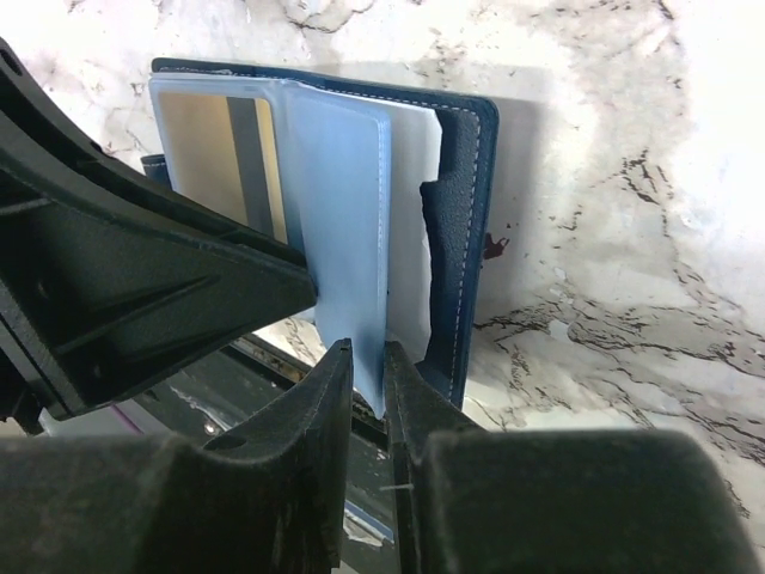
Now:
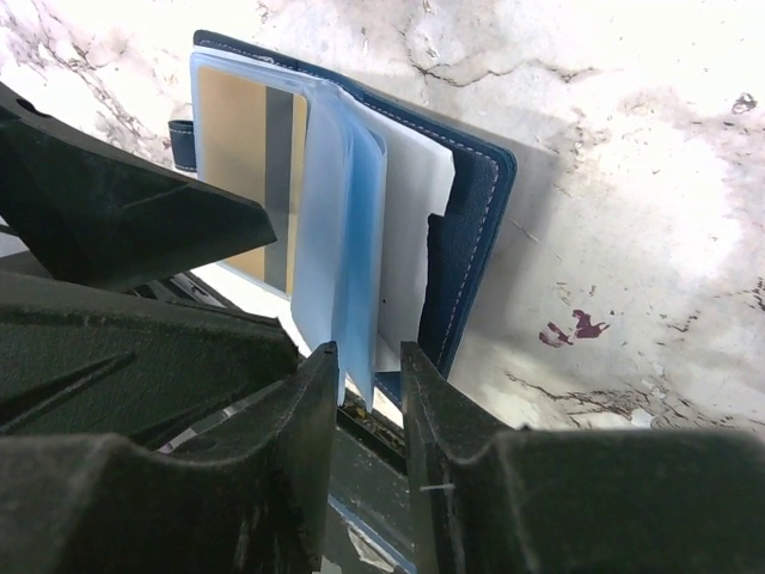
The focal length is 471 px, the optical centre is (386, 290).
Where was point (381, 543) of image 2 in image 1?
[367, 518]
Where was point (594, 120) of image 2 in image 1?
[449, 35]
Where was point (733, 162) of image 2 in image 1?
[573, 46]
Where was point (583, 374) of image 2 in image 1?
[499, 296]
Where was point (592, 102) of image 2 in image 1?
[443, 18]
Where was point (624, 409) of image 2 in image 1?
[541, 324]
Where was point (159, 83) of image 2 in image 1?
[89, 94]
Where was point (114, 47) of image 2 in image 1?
[45, 68]
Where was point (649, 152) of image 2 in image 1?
[502, 55]
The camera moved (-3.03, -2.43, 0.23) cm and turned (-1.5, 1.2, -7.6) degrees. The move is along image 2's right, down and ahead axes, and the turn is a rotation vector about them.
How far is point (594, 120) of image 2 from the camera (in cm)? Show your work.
Same point in image 1: (449, 35)
Lens distortion: small
With the camera's turn undone = (449, 35) rotated by (1.5, -1.2, 7.6) degrees = (474, 30)
Parallax in x = 474 − 594 = -120 px
Pixels from centre = 474 − 386 = 88 px
Depth = (focal length × move right − pixels from centre × move ahead) ÷ parallax = (471 × (-3.03) − 88 × 0.23) ÷ (-120) = (-1427.13 − 20.24) ÷ (-120) = -1447.37 ÷ (-120) = 12.1 cm
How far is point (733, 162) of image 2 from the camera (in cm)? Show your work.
Same point in image 1: (573, 46)
Lens distortion: small
With the camera's turn undone = (573, 46) rotated by (1.5, -1.2, 7.6) degrees = (596, 59)
Parallax in x = 596 − 733 = -137 px
Pixels from centre = 596 − 386 = 210 px
Depth = (focal length × move right − pixels from centre × move ahead) ÷ parallax = (471 × (-3.03) − 210 × 0.23) ÷ (-137) = (-1427.13 − 48.3) ÷ (-137) = -1475.43 ÷ (-137) = 10.8 cm
